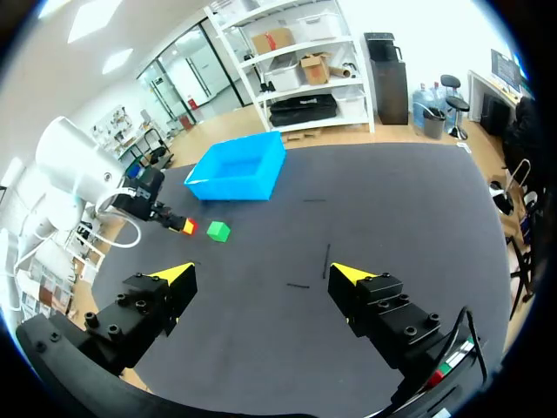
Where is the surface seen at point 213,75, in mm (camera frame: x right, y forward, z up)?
(-1154, 3062, 2679)

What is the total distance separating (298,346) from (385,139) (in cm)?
177.5

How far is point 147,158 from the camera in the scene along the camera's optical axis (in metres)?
3.36

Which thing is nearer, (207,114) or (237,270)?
(237,270)

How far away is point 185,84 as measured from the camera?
3.27 meters

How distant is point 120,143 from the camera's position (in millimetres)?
3274

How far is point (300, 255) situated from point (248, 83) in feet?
5.95

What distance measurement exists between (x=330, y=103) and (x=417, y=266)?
1818 millimetres

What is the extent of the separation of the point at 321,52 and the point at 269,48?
1.614 ft

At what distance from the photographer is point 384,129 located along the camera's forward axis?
148.7 cm

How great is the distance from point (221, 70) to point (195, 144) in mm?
1697

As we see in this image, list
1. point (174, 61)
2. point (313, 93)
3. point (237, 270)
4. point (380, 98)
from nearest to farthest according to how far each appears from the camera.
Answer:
point (237, 270) → point (380, 98) → point (313, 93) → point (174, 61)

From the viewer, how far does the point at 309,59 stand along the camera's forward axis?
1.13 m

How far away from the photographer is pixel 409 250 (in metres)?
0.21

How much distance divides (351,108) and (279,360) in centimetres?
186.2

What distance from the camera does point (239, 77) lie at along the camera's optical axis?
3.12 m

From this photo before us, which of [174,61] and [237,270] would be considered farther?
[174,61]

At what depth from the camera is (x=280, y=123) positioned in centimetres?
186.8

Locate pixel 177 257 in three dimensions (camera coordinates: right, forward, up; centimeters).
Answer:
(-21.1, 37.9, -12.6)

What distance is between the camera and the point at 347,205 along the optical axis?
1.006 ft

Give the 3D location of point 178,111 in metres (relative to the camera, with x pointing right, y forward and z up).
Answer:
(-2.203, 3.736, 2.238)

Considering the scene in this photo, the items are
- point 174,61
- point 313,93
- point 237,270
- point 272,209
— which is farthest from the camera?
point 174,61

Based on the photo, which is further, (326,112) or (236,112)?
(236,112)
